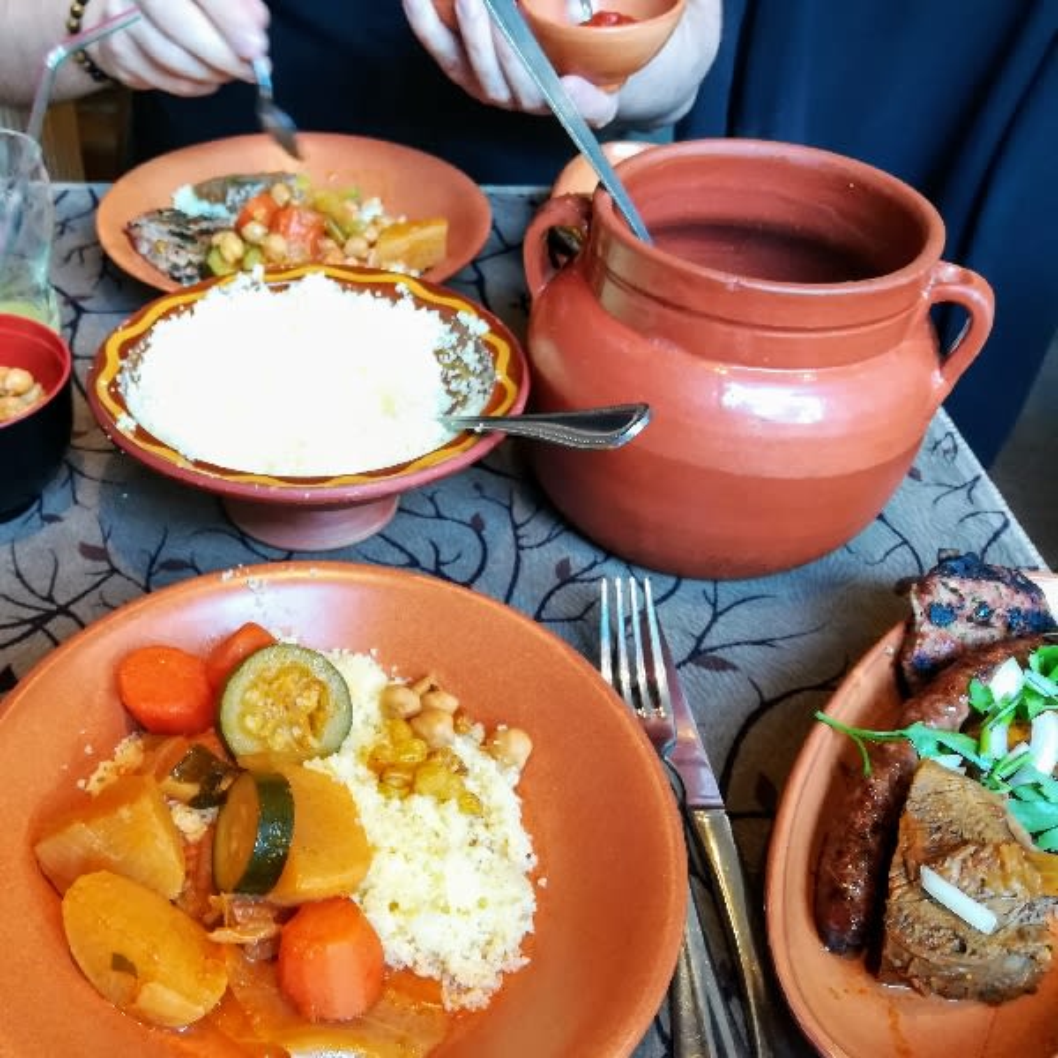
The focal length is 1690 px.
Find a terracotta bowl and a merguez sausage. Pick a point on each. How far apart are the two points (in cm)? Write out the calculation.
Terracotta bowl: at (307, 498), depth ≈ 72.0 cm
Merguez sausage: at (886, 804), depth ≈ 65.2 cm
Offset across the image ≈ 26.1 cm
Depth offset = 72.0 − 65.2 = 6.8 cm
Straight-line distance = √(offset across the image² + depth offset²) = √(26.1² + 6.8²) = 27.0 cm
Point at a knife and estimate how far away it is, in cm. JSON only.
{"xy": [722, 861], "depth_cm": 66.4}
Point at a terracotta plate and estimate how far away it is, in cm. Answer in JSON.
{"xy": [321, 164], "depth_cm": 106.1}
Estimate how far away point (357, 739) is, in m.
0.689
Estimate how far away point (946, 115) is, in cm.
125.6
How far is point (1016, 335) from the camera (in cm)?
128.8
